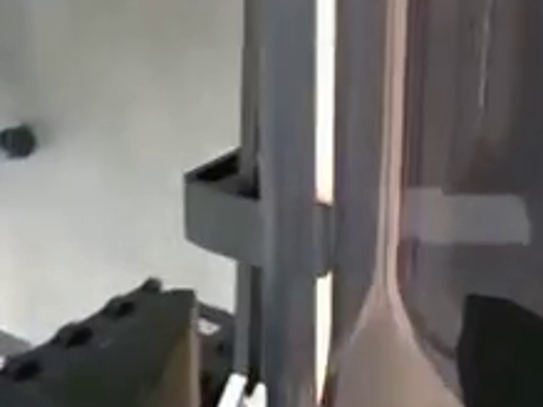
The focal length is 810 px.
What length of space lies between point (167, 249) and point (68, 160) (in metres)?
0.287

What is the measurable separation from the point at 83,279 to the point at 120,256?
0.134 m

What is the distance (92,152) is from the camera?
63.07 inches

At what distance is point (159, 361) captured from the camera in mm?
80

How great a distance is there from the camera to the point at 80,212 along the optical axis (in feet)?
5.476

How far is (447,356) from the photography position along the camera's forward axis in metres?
0.265

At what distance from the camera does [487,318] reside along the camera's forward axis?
0.100 metres

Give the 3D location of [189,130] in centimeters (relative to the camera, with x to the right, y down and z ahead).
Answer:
(-15.0, -13.4, 146.4)

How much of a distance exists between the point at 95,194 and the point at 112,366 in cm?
159.2

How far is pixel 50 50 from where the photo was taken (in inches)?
62.17

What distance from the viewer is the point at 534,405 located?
0.280 feet

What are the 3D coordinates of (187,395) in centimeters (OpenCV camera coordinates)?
(-0.9, 2.2, 9.1)

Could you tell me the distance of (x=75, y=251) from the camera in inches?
67.46

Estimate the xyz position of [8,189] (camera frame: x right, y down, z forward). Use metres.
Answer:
(-0.580, -0.030, 1.764)

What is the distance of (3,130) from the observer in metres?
1.664
